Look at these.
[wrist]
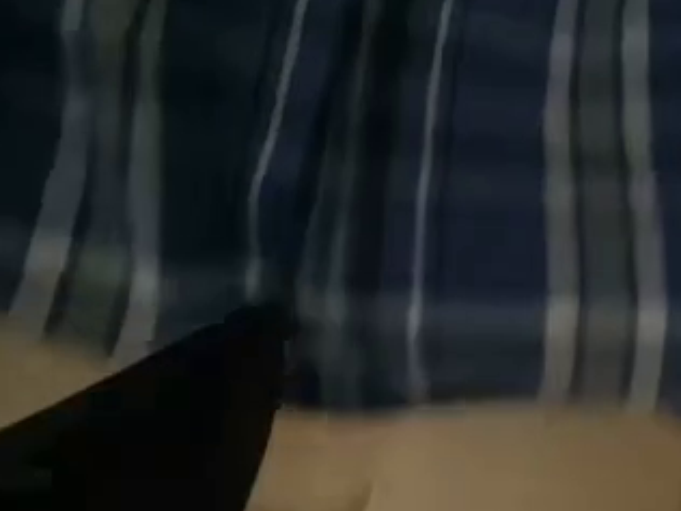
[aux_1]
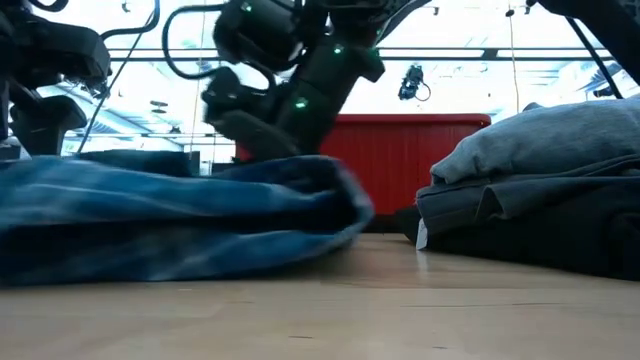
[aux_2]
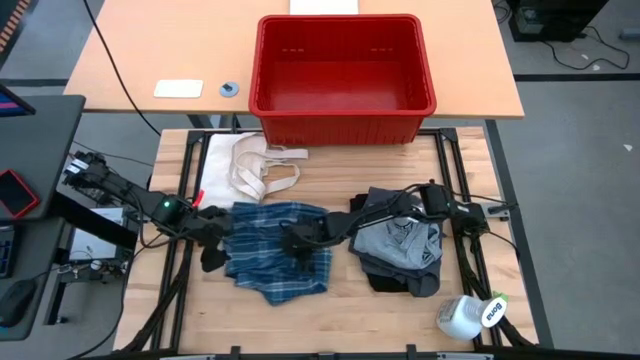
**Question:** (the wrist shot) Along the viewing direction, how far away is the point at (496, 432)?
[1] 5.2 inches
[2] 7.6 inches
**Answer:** 2

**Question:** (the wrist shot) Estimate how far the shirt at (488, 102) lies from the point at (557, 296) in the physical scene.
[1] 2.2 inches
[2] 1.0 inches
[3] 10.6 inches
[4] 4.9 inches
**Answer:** 1

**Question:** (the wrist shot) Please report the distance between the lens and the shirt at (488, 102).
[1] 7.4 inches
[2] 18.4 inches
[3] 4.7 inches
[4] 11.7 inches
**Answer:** 1

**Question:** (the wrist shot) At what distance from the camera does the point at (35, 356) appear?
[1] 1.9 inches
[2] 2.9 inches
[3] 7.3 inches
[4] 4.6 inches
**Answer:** 3

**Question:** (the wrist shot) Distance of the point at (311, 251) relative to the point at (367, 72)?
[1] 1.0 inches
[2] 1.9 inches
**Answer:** 2

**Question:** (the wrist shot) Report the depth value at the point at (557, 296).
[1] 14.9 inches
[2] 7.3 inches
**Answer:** 2

